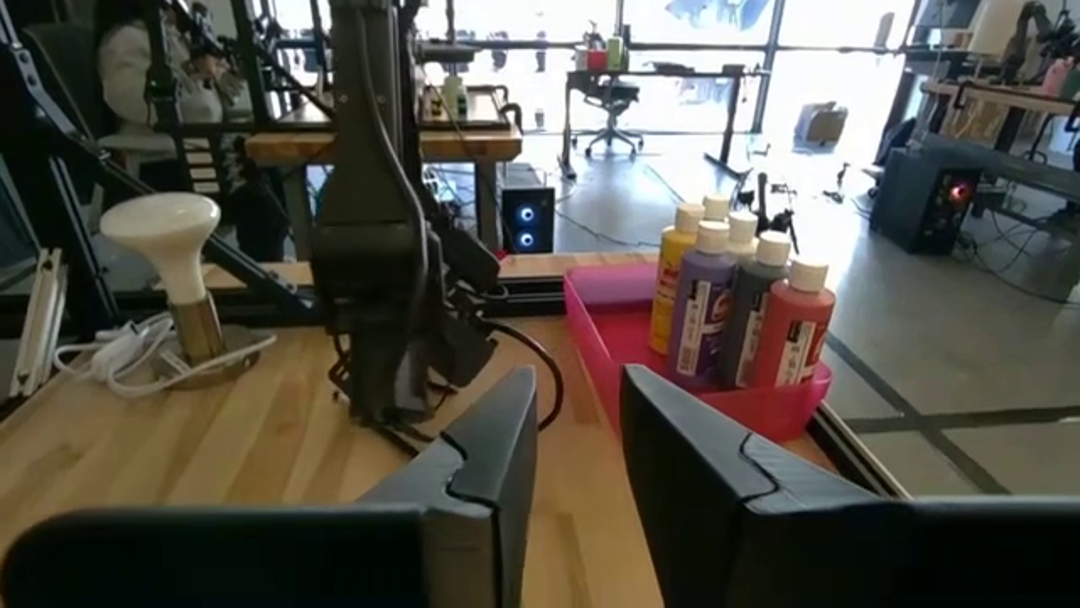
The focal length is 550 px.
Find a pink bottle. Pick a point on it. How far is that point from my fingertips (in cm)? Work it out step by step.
Where the fingertips would meet: at (590, 392), depth ≈ 10.9 cm
Pink bottle: at (800, 298), depth ≈ 42.9 cm
Ahead = object depth - fingertip depth = 42.9 - 10.9 = 32.0 cm
Right of the fingertips ≈ 19.6 cm
Down from the fingertips ≈ -1.9 cm
Total distance = sqrt(ahead^2 + right^2 + down^2) = sqrt(32.0^2 + 19.6^2 + (-1.9)^2) = 37.6 cm
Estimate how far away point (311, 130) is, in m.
1.610
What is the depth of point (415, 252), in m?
0.341
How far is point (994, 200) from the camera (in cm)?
300.6
